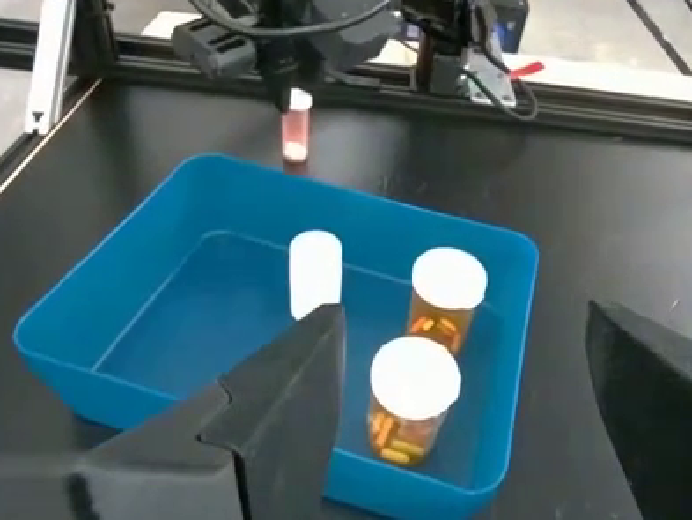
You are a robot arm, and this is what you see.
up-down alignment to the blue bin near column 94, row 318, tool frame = 10.8 centimetres down
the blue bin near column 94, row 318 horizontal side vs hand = left
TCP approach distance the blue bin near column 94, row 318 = 19.9 centimetres
